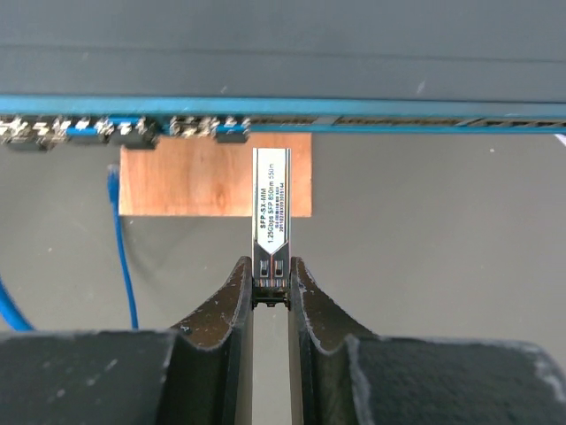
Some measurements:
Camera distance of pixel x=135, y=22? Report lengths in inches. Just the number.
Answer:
4.6
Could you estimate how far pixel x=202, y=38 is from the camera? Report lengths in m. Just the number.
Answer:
0.119
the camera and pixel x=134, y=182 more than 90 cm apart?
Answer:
no
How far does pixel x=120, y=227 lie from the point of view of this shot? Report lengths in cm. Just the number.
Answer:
39.5
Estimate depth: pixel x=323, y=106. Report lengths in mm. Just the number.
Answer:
126
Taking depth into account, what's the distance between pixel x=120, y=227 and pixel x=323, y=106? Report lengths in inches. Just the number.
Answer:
13.4
